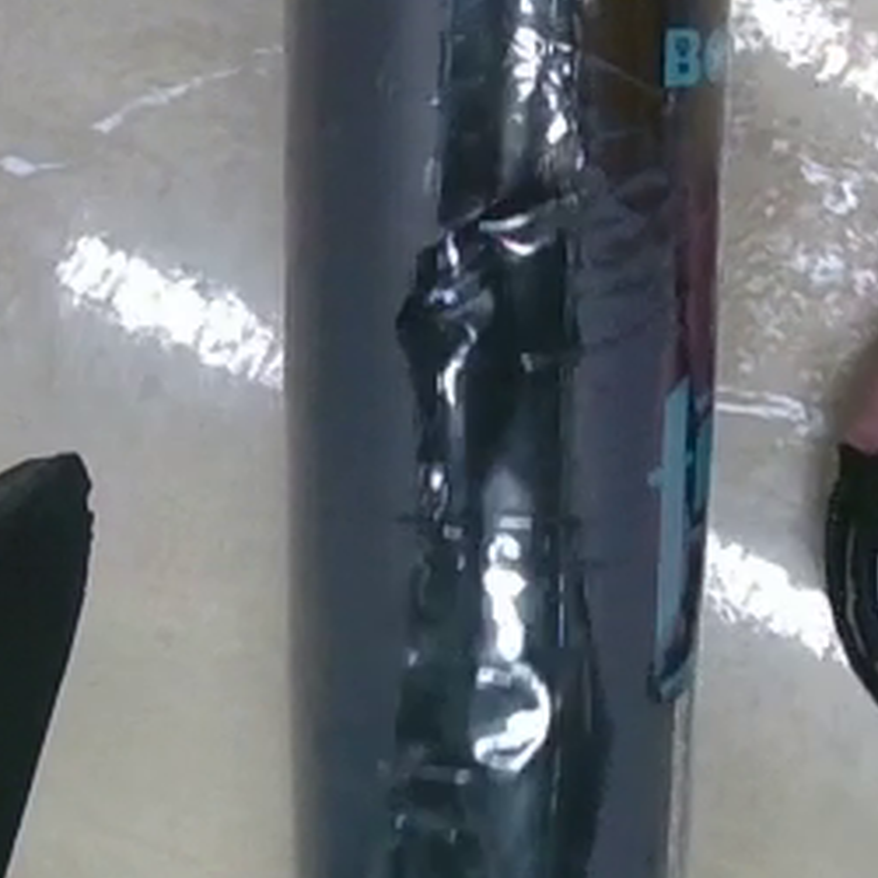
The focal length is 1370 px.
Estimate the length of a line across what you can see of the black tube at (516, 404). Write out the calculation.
True span ≈ 6.2 cm
Edges: (292, 404), (711, 404)
Span in the image = 711 - 292 = 419 px
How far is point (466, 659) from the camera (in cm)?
19.7
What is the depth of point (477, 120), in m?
0.180
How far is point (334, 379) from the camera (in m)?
0.196
